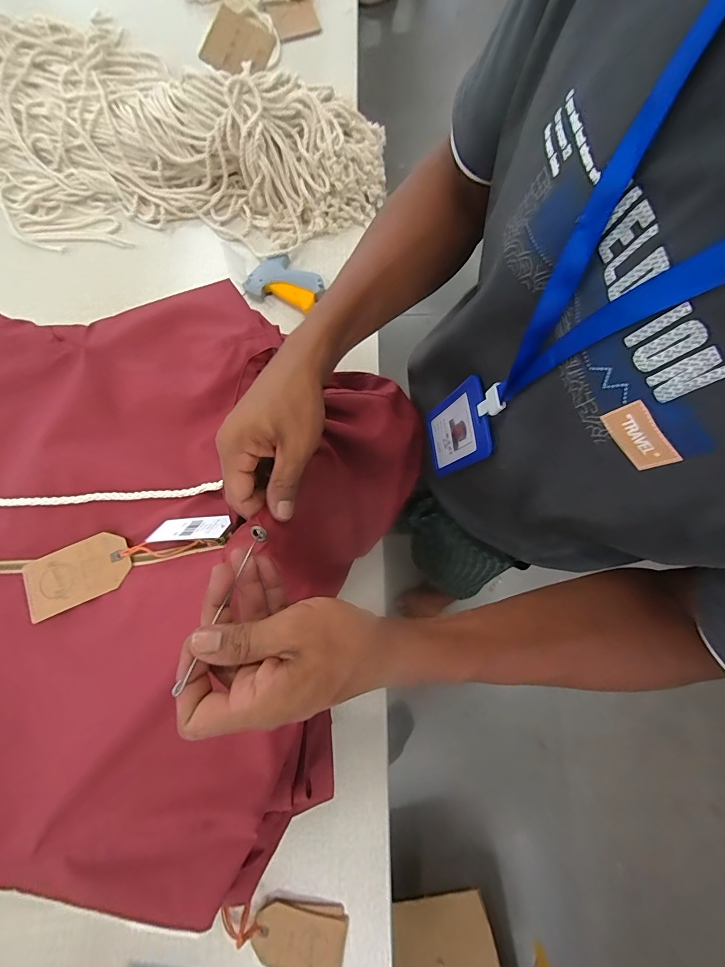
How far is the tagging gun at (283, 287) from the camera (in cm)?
63.6
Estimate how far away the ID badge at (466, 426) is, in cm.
33.7
